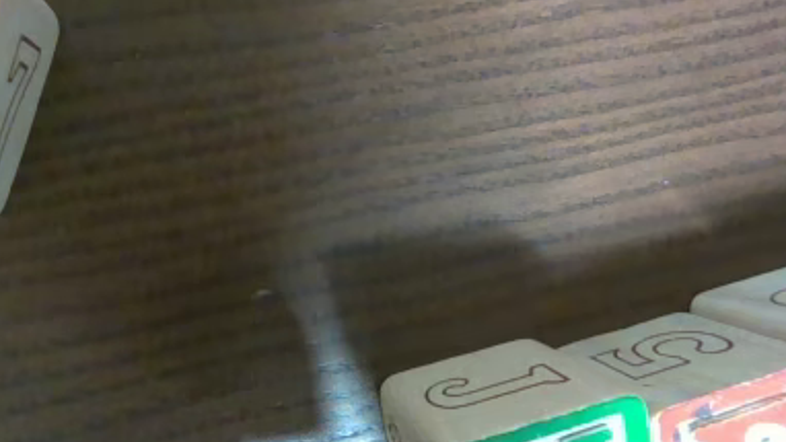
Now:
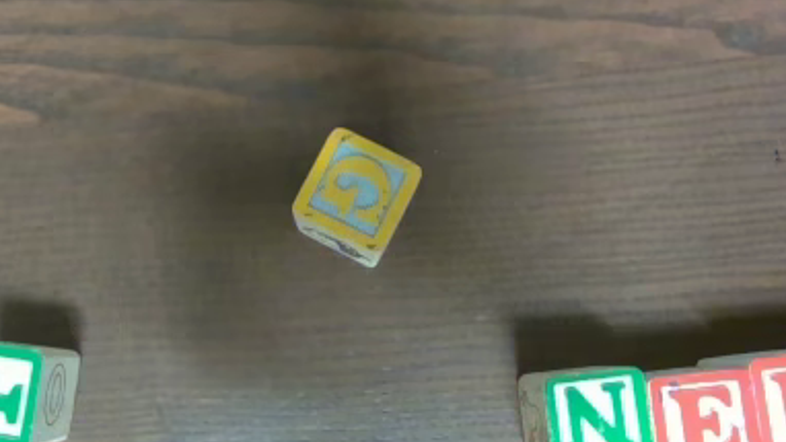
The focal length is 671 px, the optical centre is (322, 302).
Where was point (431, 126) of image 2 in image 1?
out of view
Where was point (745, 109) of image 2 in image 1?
out of view
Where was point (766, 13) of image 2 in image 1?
out of view
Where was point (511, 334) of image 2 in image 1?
[334, 313]
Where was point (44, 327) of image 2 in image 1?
out of view
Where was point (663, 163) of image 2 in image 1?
out of view
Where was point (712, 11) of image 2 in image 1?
out of view
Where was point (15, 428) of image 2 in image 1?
out of view
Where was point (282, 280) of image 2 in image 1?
out of view
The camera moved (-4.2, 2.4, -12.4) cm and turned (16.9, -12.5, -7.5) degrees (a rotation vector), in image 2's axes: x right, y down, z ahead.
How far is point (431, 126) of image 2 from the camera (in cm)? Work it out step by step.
Match in image 1: out of view, so can't triangulate
Depth by eye ≈ 23.2 cm
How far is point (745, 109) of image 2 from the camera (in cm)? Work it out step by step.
Match in image 1: out of view, so can't triangulate
Depth by eye ≈ 22.9 cm
